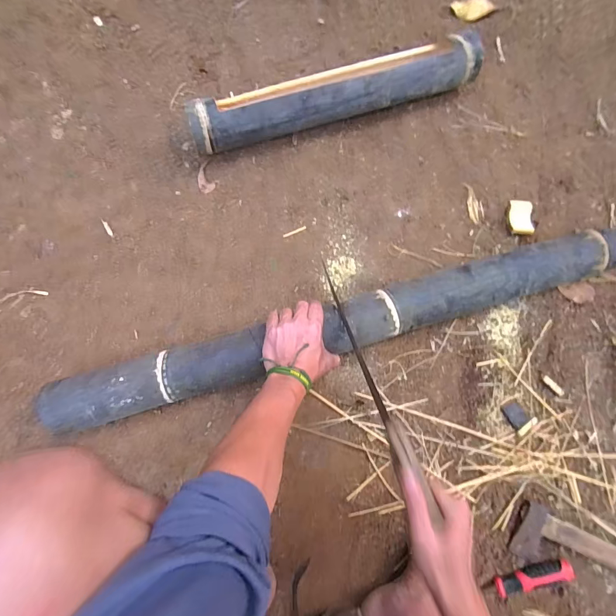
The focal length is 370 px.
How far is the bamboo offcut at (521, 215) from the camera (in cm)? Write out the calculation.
Edges: (521, 200), (521, 235)
True size ≈ 6.4 cm
Size in pixels = 235 - 200 = 35 px
Depth = focal length * true size / size in pixels = 370 * 6.4 / 35 = 67.7 cm
